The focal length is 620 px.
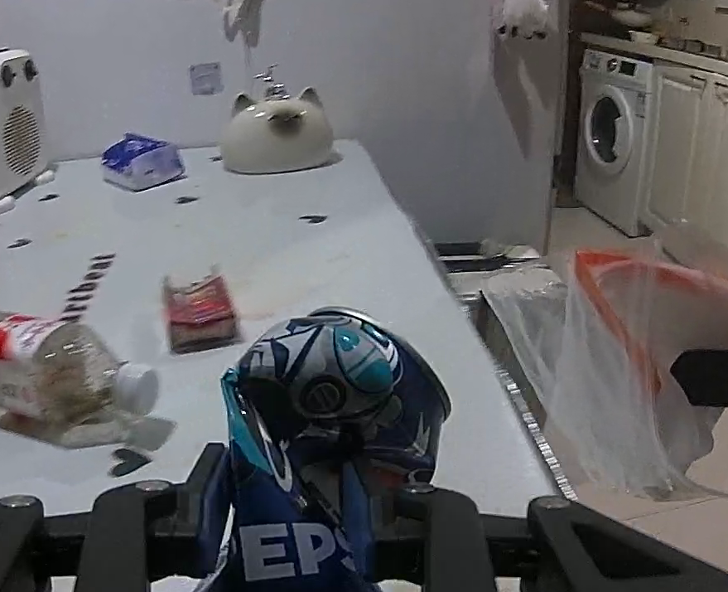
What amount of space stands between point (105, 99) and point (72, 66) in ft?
0.296

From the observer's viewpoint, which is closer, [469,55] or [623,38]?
[469,55]

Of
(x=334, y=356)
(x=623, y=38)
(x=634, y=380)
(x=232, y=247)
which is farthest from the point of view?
(x=623, y=38)

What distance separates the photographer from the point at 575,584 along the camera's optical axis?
0.071m

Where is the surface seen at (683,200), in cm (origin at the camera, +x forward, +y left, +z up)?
(228.4, -132.3, 39.5)

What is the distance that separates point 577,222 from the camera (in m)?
2.905

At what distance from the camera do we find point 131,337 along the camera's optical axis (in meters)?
0.481

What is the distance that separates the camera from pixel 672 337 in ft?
0.577

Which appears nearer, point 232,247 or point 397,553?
point 397,553

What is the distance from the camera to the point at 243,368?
0.136m

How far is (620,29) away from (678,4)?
38.4 centimetres

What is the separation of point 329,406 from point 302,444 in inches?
0.41

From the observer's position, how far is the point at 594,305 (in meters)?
0.181

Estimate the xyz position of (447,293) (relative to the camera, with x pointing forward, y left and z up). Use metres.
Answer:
(0.555, -0.076, 0.002)

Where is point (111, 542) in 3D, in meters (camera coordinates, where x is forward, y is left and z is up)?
(0.078, 0.035, -0.035)

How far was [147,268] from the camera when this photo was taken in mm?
606

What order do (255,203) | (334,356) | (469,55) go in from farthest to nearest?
(469,55) > (255,203) > (334,356)

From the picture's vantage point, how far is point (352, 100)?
1077 millimetres

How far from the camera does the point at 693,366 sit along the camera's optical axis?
173 millimetres

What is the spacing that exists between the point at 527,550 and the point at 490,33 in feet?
3.641

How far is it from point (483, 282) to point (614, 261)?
0.896 meters

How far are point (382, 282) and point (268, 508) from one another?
456mm

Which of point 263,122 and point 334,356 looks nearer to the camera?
point 334,356
